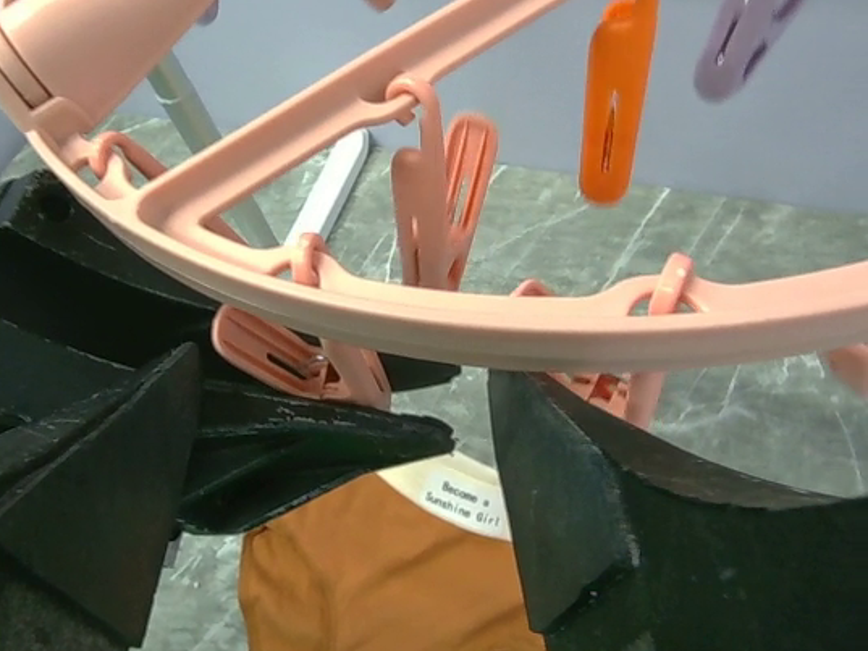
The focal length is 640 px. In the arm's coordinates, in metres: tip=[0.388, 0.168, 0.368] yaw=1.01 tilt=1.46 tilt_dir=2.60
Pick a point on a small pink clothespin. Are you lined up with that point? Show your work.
Small pink clothespin: at (327, 383)
Going straight down, the gripper lands at: (340, 363)
Offset right in the picture ≈ -0.007 m
Offset up in the picture ≈ 0.002 m
Picture right, in the arm's axes = (cos(yaw), sin(yaw)) = (cos(1.01), sin(1.01)) = (0.532, 0.847)
Picture up, in the arm's axes = (-sin(yaw), cos(yaw)) = (-0.847, 0.532)
Move = offset right · picture right + offset up · picture up = -0.007 · (0.532, 0.847) + 0.002 · (-0.847, 0.532) = (-0.005, -0.005) m
New position = tip + move = (0.388, 0.168) + (-0.005, -0.005) = (0.383, 0.163) m
Length of the move = √((-0.005)² + (-0.005)²) = 0.007 m
Lined up (within 0.02 m)? 0.007 < 0.02, so yes
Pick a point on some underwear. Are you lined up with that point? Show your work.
Underwear: at (359, 585)
Going straight down, the gripper lands at: (340, 363)
Offset right in the picture ≈ -0.088 m (as if seen from straight overhead; perspective puts the point's pixel right of the landing spot)
Offset up in the picture ≈ 0.004 m
Picture right, in the arm's axes = (cos(yaw), sin(yaw)) = (cos(1.01), sin(1.01)) = (0.532, 0.847)
Picture up, in the arm's axes = (-sin(yaw), cos(yaw)) = (-0.847, 0.532)
Move = offset right · picture right + offset up · picture up = -0.088 · (0.532, 0.847) + 0.004 · (-0.847, 0.532) = (-0.050, -0.072) m
New position = tip + move = (0.388, 0.168) + (-0.050, -0.072) = (0.338, 0.096) m
Length of the move = √((-0.050)² + (-0.072)²) = 0.088 m
Lined up (within 0.02 m)? 0.088 ≥ 0.02, so no
